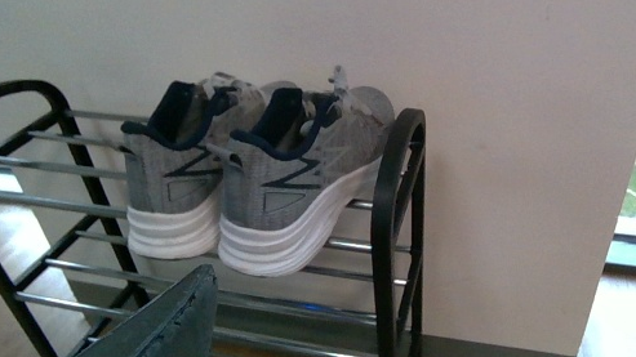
Tell the distance of the fingers tips to the shoe at (x=294, y=169). Tell me briefly.
The shoe at (x=294, y=169) is located 29.0 cm from the end effector's fingertips.
